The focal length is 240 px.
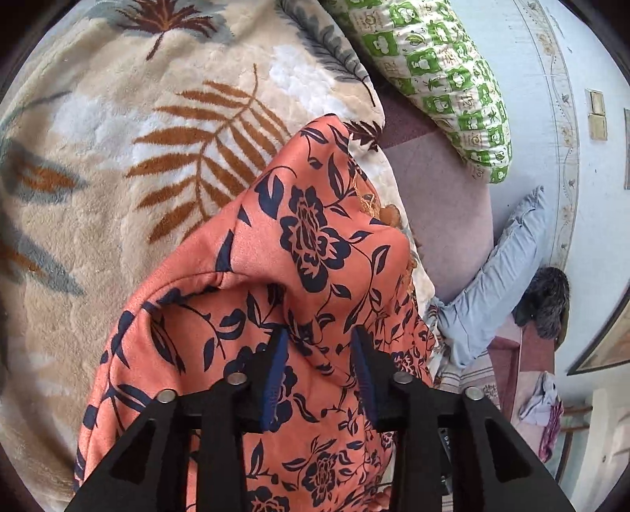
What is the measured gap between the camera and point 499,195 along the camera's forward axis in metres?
0.62

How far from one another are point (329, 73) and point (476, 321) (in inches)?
26.17

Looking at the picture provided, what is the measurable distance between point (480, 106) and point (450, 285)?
46.0 centimetres

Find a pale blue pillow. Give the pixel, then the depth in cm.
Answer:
(504, 256), 53.5 cm

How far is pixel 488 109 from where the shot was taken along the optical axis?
0.25m

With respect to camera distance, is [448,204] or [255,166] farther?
[448,204]

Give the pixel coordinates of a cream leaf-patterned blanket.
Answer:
[118, 165]

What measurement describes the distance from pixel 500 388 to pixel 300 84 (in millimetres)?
1194

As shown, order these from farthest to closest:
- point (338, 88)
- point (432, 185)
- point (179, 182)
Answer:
point (432, 185) → point (338, 88) → point (179, 182)

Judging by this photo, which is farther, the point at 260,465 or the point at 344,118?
the point at 344,118

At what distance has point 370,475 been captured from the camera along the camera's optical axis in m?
0.29

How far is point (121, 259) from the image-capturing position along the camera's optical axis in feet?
0.33

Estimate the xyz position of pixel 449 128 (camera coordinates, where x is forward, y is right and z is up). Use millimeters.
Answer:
(308, 218, 231)

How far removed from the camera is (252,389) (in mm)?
76

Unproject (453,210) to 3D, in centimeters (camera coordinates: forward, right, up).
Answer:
(43.7, 27.9, 12.3)

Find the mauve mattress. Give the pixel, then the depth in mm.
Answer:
[445,212], 443 mm

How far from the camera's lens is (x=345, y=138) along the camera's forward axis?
0.20 m

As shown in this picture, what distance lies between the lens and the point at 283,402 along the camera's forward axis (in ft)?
0.61

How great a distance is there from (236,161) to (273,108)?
7.9cm

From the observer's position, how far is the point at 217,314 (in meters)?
0.14
